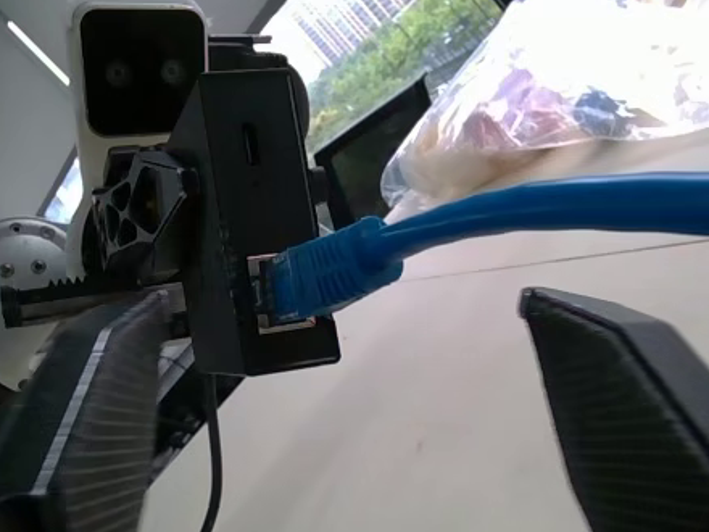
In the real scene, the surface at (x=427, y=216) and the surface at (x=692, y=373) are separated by 0.036 m, point to point.
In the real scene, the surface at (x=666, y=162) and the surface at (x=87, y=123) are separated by 0.314 m, point to point.
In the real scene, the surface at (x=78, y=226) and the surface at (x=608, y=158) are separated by 0.329 m, point to point.
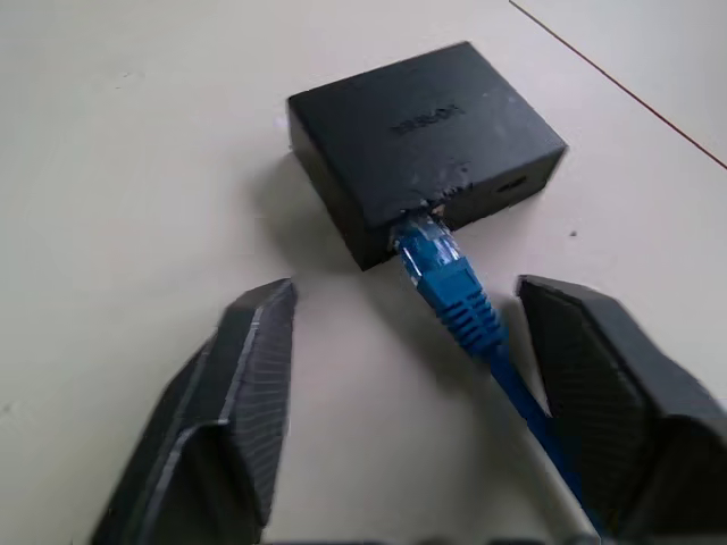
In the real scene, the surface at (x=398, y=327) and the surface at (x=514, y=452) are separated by 0.035 m, point to point.
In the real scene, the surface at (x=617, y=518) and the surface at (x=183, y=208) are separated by 0.114 m, point to point.
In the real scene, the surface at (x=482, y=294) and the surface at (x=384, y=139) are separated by 0.042 m, point to point.
